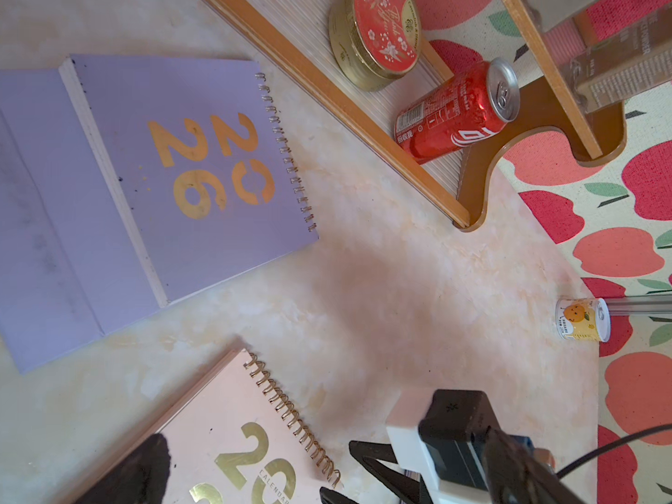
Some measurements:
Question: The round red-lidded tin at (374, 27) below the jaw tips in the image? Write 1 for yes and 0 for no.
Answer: 0.

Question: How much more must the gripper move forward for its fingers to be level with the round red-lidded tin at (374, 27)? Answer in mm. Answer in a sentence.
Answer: In the gripper's forward direction, the gap from the tips to the round red-lidded tin at (374, 27) measures 310 mm.

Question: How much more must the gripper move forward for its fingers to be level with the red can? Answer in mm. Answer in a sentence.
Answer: In the gripper's forward direction, the gap from the tips to the red can measures 255 mm.

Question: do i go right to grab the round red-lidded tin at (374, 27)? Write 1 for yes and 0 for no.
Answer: 1

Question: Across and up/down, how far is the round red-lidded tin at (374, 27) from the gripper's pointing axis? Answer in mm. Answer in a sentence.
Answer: The sideways and vertical offset from the gripper's axis to the round red-lidded tin at (374, 27) is 52 mm right and 151 mm up.

